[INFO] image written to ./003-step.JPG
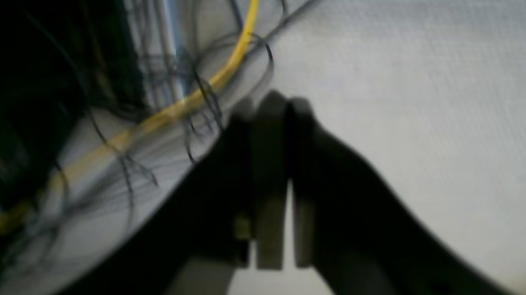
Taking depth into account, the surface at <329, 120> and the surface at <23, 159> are 507 millimetres apart.
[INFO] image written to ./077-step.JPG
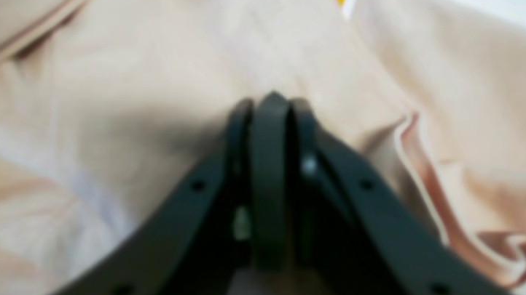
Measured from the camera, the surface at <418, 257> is 64 millimetres away.
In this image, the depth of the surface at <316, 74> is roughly 112 millimetres.
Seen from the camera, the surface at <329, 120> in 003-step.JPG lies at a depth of 775 millimetres.
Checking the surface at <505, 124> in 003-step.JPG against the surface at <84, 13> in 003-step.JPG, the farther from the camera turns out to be the surface at <505, 124> in 003-step.JPG.
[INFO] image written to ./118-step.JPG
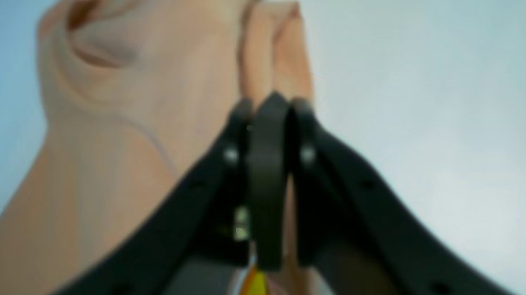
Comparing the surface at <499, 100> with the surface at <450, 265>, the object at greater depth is the surface at <499, 100>.
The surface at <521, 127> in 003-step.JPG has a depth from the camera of 791 millimetres.
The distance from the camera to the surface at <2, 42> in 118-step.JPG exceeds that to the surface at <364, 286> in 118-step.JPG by 252 millimetres.
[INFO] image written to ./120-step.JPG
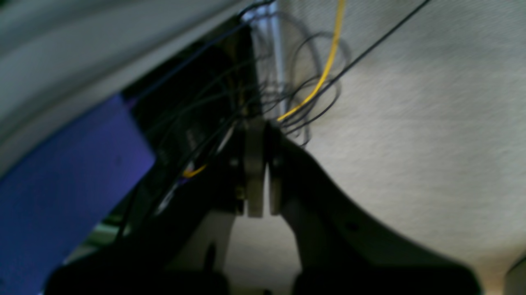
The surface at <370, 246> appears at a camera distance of 51 millimetres.
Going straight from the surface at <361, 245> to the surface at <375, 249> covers 3 millimetres.
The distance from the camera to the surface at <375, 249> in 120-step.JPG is 50 millimetres.
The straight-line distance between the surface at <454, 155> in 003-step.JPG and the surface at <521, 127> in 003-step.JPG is 139 millimetres.
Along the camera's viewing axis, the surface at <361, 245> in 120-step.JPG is 51 millimetres out.
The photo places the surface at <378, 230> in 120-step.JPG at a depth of 56 millimetres.
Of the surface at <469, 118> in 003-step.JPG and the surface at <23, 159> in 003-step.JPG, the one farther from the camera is the surface at <469, 118> in 003-step.JPG.
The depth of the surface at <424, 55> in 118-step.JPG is 198 millimetres.
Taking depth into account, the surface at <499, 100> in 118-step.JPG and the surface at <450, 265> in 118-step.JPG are 152 millimetres apart.
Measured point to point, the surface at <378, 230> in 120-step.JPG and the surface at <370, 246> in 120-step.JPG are 7 millimetres apart.
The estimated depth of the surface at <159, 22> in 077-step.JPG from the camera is 116 millimetres.
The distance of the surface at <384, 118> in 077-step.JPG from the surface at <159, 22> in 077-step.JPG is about 70 millimetres.
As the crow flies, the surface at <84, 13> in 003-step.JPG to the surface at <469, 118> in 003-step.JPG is 715 millimetres.
